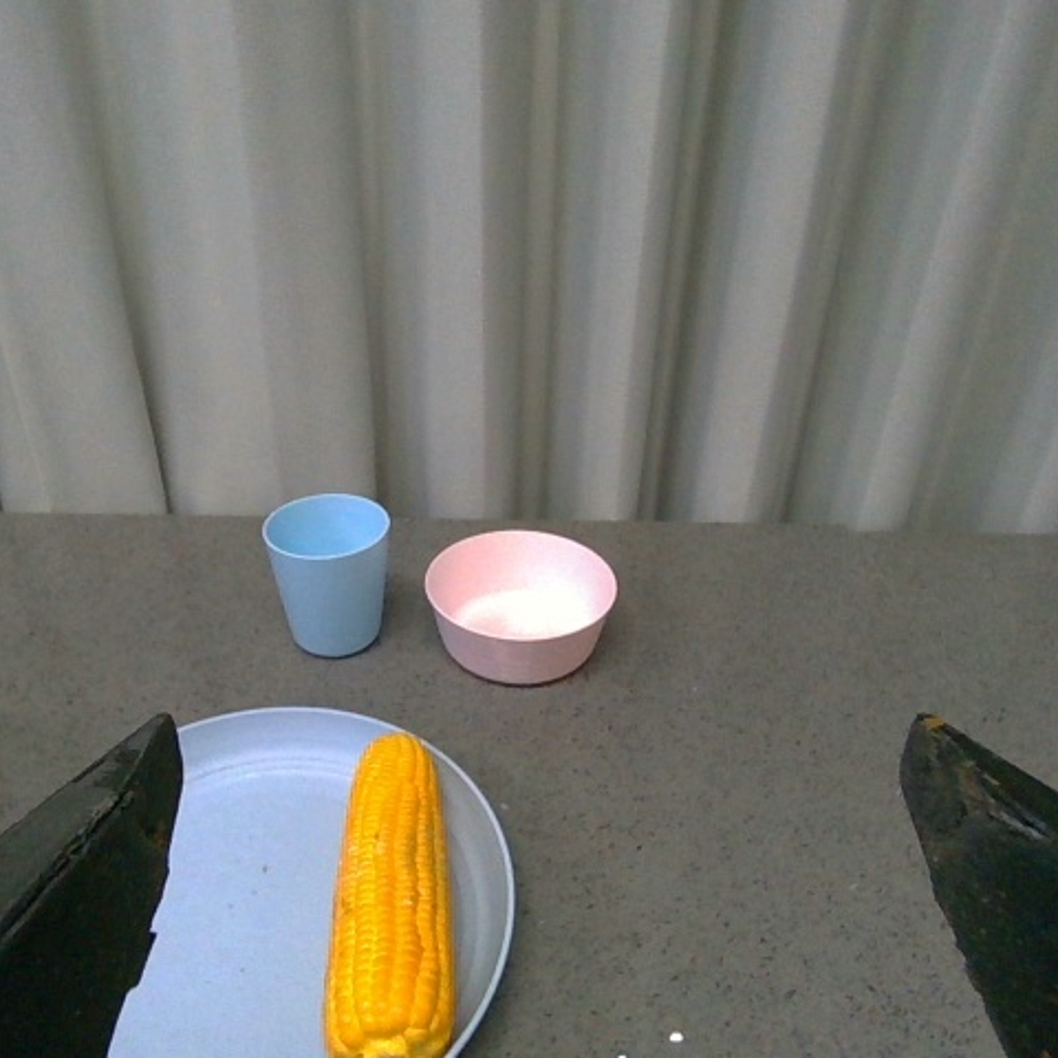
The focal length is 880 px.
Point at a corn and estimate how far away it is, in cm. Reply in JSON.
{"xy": [391, 979], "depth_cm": 31.2}
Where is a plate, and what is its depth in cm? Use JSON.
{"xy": [234, 975], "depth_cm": 36.6}
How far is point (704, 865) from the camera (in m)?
0.415
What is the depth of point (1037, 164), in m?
0.577
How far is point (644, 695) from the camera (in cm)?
51.9
